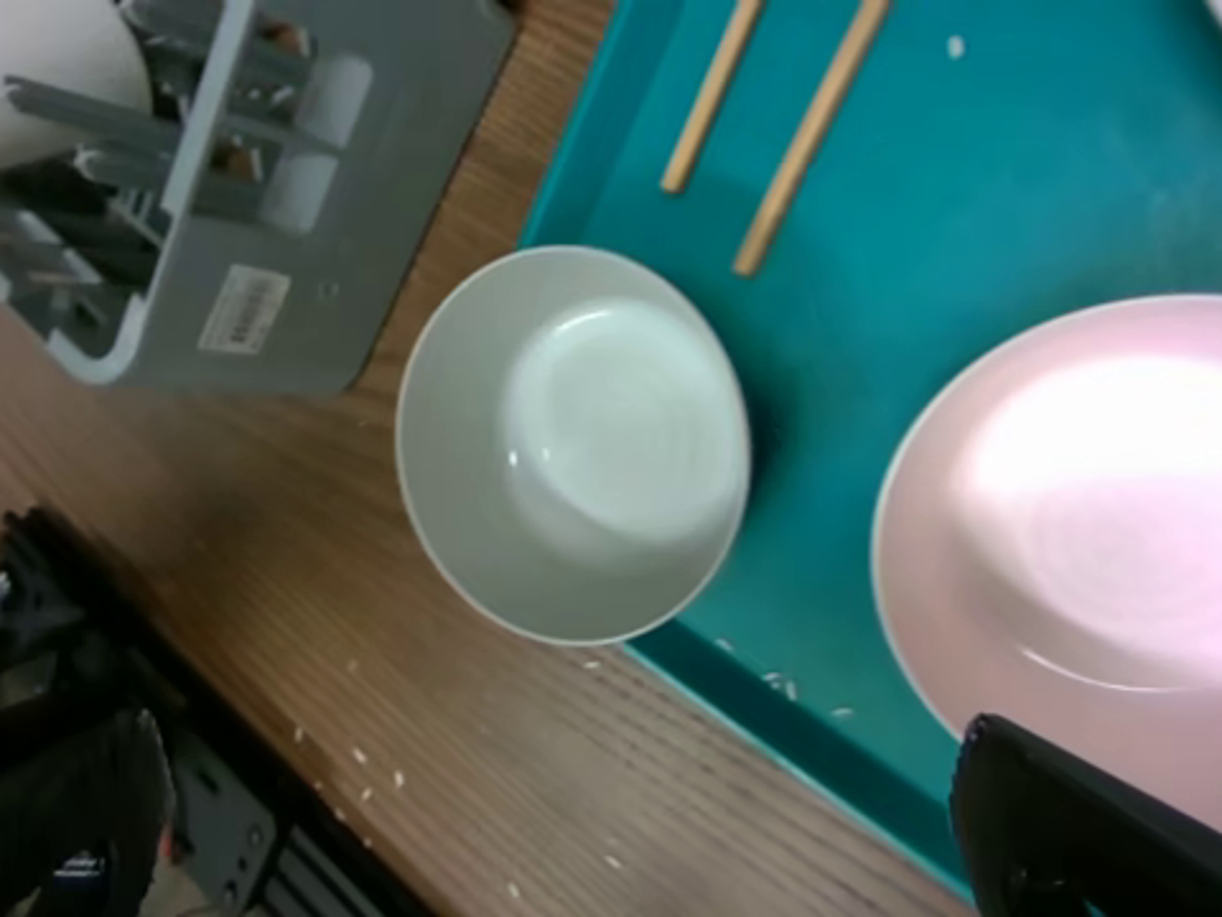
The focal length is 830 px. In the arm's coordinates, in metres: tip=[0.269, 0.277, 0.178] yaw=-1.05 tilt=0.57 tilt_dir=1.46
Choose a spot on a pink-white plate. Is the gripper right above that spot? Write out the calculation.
Pink-white plate: at (1126, 523)
Where the gripper would land: (828, 514)
Gap right in the picture ≈ 0.076 m
Gap up in the picture ≈ 0.006 m
Picture right, in the arm's axes = (cos(yaw), sin(yaw)) = (cos(-1.05), sin(-1.05)) = (0.498, -0.867)
Picture up, in the arm's axes = (-sin(yaw), cos(yaw)) = (0.867, 0.498)
Move = gap right * picture right + gap up * picture up = 0.076 * (0.498, -0.867) + 0.006 * (0.867, 0.498) = (0.043, -0.063) m
Goal = tip + move = (0.269, 0.277) + (0.043, -0.063) = (0.312, 0.214) m
Length of the move = sqrt(0.043^2 + (-0.063)^2) = 0.076 m
Lined up (within 0.02 m)? 0.076 >= 0.02, so no
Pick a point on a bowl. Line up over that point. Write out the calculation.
Bowl: at (571, 403)
Where the gripper would land: (828, 514)
Gap right in the picture ≈ -0.089 m
Gap up in the picture ≈ 0.032 m
Picture right, in the arm's axes = (cos(yaw), sin(yaw)) = (cos(-1.05), sin(-1.05)) = (0.498, -0.867)
Picture up, in the arm's axes = (-sin(yaw), cos(yaw)) = (0.867, 0.498)
Move = gap right * picture right + gap up * picture up = -0.089 * (0.498, -0.867) + 0.032 * (0.867, 0.498) = (-0.017, 0.093) m
Goal = tip + move = (0.269, 0.277) + (-0.017, 0.093) = (0.252, 0.370) m
Length of the move = sqrt((-0.017)^2 + 0.093^2) = 0.095 m
Lined up before moving (within 0.02 m)? 0.095 >= 0.02, so no
